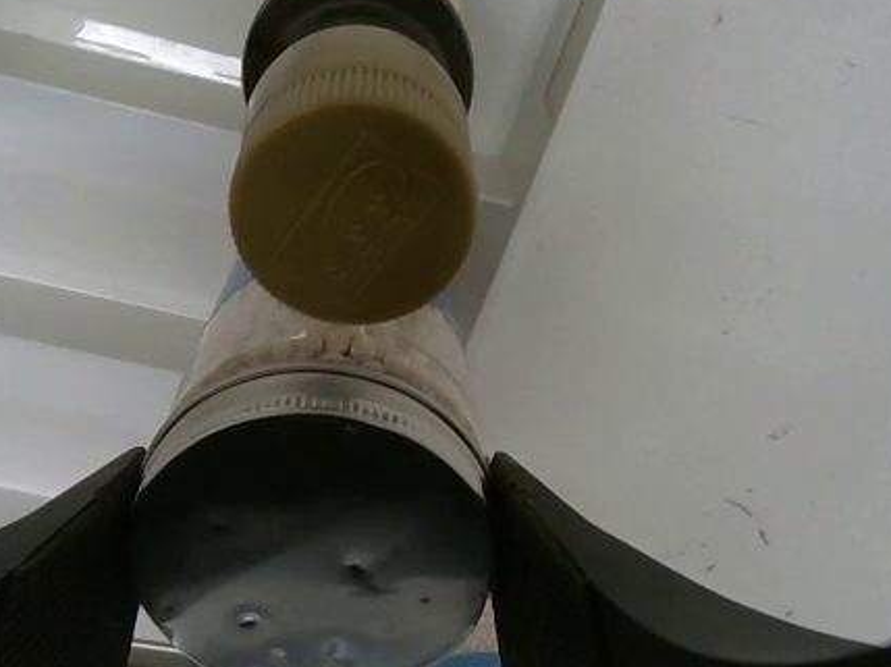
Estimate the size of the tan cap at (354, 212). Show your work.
Physical size ≈ 3.6 cm
Edges: (354, 25), (354, 323)
Size in the image = 323 − 25 = 298 px
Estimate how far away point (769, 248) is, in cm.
26.1
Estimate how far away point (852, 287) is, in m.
0.27
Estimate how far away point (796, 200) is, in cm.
25.1
